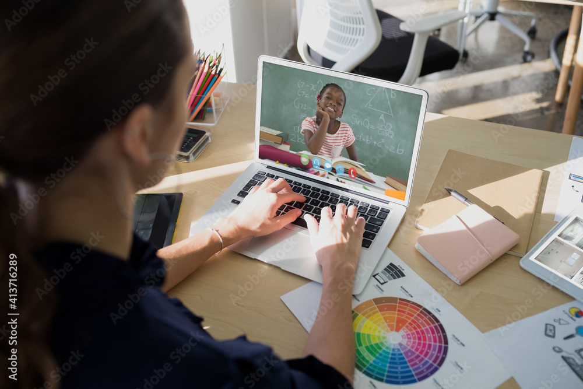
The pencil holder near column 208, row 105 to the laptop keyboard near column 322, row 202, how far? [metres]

Roughly 0.44 metres.

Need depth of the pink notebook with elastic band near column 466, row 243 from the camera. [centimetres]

Roughly 105 centimetres.

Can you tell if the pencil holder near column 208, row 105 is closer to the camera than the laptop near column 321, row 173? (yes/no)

No.

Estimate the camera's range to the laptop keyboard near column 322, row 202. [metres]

Roughly 1.15 metres.

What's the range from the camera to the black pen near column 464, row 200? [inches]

Roughly 45 inches.

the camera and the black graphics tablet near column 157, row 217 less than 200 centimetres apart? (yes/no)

Yes.

